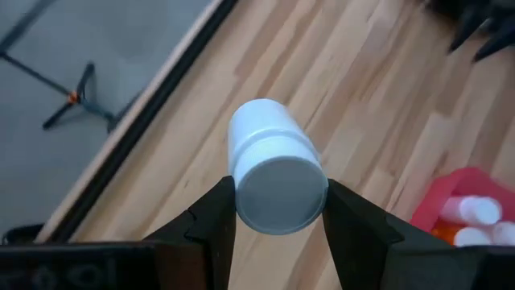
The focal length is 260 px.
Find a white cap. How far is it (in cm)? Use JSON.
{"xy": [471, 236], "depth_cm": 35.4}
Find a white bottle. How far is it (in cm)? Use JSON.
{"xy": [471, 209], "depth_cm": 36.4}
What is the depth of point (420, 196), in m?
0.433
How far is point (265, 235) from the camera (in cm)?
41.4
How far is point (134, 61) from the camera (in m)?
1.391
